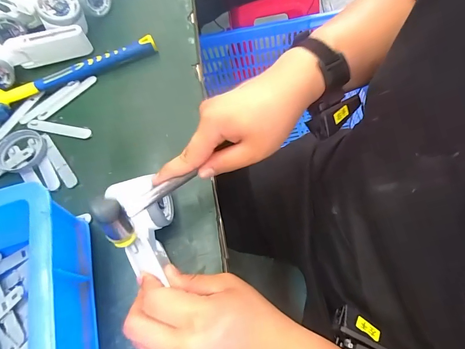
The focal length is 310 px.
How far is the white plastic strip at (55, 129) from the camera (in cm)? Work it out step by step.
Edges: (27, 123), (91, 135)
Real span ~ 9.1 cm
Span in the image = sqrt((91 - 27)**2 + (135 - 123)**2) = 65 px
Distance = focal length * real span / span in the image = 310 * 9.1 / 65 = 43.4 cm
